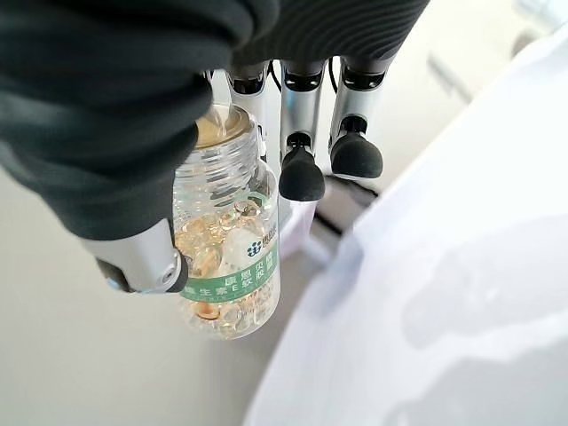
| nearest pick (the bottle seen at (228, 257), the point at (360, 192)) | bottle seen at (228, 257) |
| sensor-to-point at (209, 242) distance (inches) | 4 |
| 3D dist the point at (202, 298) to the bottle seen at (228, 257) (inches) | 1 |
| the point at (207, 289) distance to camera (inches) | 4 |
